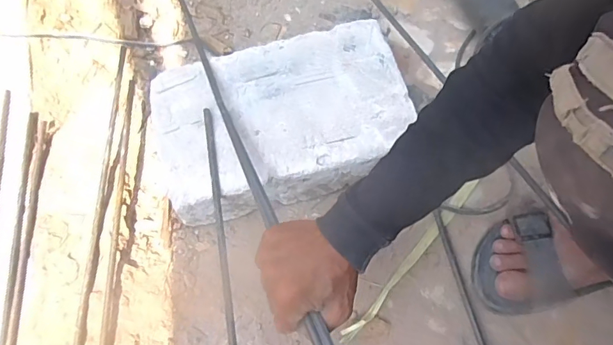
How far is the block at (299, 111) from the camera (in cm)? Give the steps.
Endpoints: (159, 155), (407, 89)
Physical size ≈ 34.7 cm
Size in the image = √((407 − 159)² + (155 − 89)²) = 257 px
Focal length ≈ 440 px
Depth = focal length × physical size / size in the image = 440 × 34.7 / 257 = 59.4 cm
